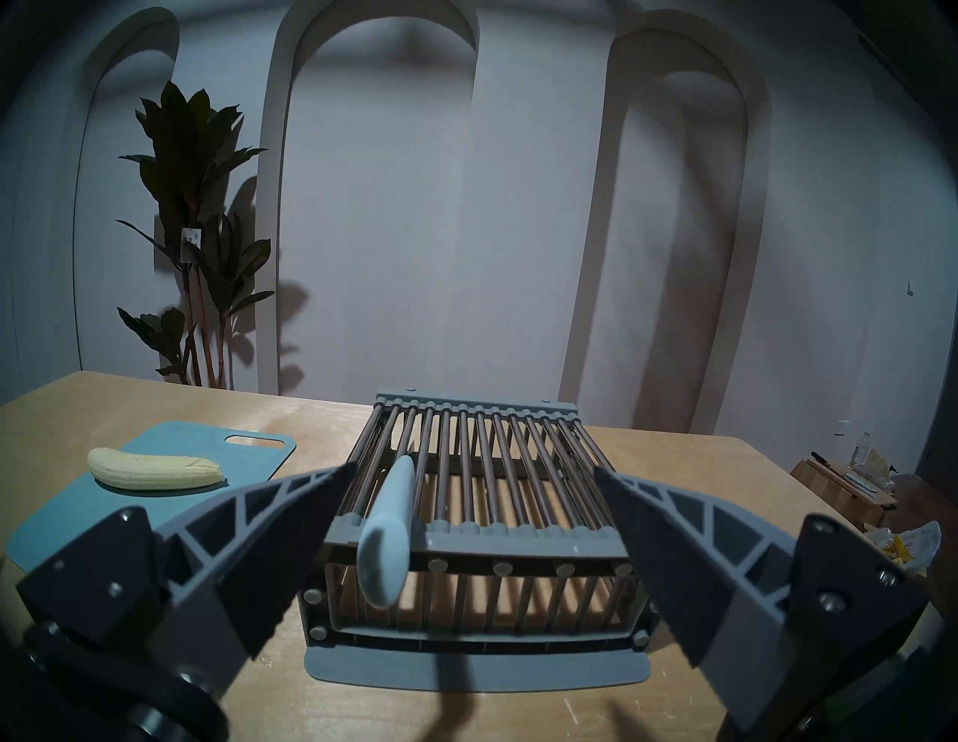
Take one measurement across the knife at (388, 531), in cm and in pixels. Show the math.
True span ≈ 1.8 cm
Endpoints: (362, 529), (410, 533)
Span in pixels = sqrt((410 - 362)^2 + (533 - 529)^2) = 48 px
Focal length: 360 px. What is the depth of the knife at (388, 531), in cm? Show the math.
Depth = focal length * true span / span in pixels = 360 * 1.8 / 48 = 13.5 cm
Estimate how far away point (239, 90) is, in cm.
117.6
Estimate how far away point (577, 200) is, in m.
1.349
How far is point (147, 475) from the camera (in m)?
0.283
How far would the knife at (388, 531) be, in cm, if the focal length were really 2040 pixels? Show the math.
Depth = focal length * true span / span in pixels = 2040 * 1.8 / 48 = 76.5 cm
